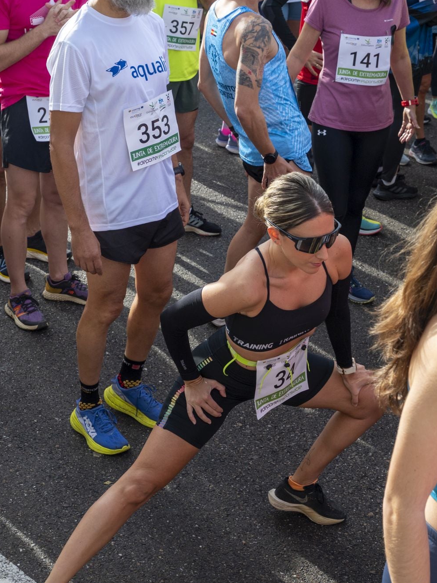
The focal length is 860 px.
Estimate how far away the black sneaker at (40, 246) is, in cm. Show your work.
Edge pixels: (26, 251), (71, 251)
Physical span across the view ≈ 29.9 cm
Apparent span = 71 − 26 = 45 px
Depth = focal length × physical span / apparent span = 860 × 29.9 / 45 = 571.4 cm
